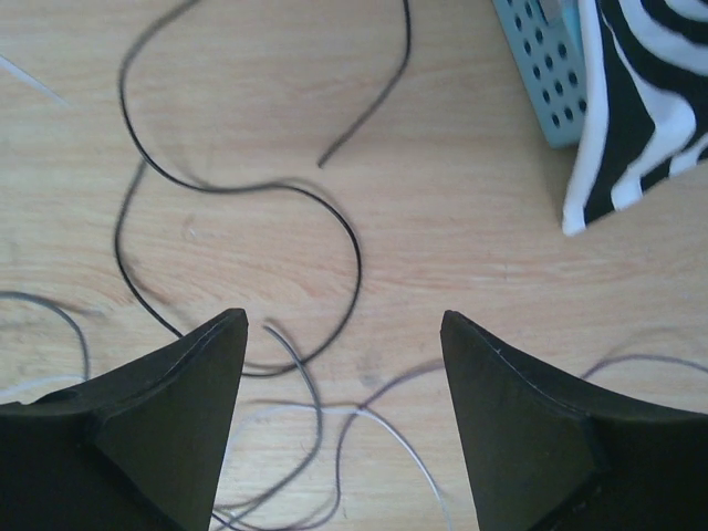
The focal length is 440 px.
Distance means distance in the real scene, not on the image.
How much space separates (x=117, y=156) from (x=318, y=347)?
0.168 m

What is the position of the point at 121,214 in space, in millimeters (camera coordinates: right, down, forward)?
(-143, -33, 262)

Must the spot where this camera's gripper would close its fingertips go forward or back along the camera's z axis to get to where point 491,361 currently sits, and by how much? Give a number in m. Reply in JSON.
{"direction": "back", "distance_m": 0.048}

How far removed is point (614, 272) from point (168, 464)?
28.4 cm

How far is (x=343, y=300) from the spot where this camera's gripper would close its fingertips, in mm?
124

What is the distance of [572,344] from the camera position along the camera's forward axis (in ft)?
0.924

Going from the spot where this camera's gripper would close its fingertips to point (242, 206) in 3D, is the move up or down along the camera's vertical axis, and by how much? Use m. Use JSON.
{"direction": "up", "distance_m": 0.056}

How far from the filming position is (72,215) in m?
0.261

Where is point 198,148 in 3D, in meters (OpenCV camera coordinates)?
(-0.096, -0.072, 0.262)

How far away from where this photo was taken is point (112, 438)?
0.210 ft

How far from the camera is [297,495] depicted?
28.1 centimetres

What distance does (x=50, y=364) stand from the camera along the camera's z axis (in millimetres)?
267

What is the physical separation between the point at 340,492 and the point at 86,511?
24.8cm

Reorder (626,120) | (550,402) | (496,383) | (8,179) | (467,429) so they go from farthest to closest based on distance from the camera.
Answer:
(8,179) → (626,120) → (467,429) → (496,383) → (550,402)

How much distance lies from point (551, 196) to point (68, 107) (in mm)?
300

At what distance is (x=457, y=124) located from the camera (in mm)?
267

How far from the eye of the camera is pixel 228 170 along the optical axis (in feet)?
0.864

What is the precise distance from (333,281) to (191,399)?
178 mm

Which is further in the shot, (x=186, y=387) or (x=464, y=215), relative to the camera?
(x=464, y=215)

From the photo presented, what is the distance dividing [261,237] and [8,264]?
0.508 feet

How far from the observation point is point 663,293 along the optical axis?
282 mm

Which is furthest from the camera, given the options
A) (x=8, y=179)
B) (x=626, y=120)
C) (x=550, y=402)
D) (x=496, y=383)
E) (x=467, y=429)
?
(x=8, y=179)

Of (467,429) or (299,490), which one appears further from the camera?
(299,490)

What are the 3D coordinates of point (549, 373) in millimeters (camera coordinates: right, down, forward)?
(41, 22, 91)

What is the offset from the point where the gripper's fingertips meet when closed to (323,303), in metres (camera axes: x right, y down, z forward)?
(-0.015, 0.004, 0.124)

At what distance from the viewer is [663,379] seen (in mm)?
286

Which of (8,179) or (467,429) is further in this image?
(8,179)
